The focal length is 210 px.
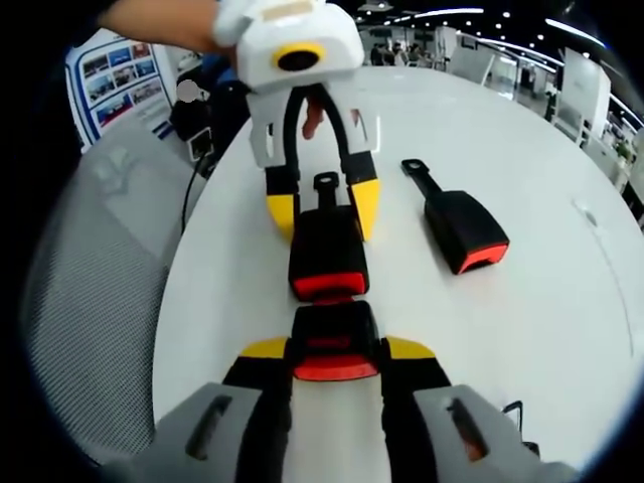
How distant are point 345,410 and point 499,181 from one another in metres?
0.294

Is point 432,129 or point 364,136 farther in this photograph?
point 432,129

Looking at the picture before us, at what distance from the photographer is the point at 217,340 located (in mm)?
137

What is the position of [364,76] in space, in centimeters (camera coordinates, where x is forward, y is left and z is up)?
(73.5, -15.6, 77.3)

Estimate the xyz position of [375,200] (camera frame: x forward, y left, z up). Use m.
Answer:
(0.160, -0.035, 0.035)

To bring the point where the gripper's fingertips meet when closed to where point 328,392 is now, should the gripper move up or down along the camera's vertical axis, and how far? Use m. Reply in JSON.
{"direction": "down", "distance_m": 0.029}

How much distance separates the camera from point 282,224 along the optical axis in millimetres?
170

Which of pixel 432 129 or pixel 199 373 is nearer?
pixel 199 373

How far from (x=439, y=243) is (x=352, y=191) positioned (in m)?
0.081

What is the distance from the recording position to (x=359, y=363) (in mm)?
101

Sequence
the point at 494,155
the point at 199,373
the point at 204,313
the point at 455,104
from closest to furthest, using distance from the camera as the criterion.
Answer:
the point at 199,373 → the point at 204,313 → the point at 494,155 → the point at 455,104

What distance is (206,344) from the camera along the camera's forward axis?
0.135 meters

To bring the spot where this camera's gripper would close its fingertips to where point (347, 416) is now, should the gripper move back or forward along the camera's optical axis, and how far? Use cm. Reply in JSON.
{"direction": "back", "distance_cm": 2.8}

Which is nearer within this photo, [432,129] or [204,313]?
[204,313]

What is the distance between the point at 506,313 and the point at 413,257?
9.2 centimetres

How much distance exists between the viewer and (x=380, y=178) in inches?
8.79

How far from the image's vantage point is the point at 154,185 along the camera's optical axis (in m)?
0.219

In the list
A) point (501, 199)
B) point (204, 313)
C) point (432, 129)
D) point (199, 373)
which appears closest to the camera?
point (199, 373)

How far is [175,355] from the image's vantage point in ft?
0.424

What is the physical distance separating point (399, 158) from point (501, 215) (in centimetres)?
14.4

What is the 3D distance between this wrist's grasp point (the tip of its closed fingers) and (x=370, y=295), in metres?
0.041

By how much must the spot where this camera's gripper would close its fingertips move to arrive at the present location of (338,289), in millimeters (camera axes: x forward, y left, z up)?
(6, -1, 35)

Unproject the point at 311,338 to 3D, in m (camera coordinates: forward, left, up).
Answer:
(0.111, 0.011, -0.052)

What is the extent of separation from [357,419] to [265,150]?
7.74 inches

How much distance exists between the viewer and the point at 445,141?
268 millimetres

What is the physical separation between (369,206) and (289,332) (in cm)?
11.1

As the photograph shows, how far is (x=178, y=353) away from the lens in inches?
5.13
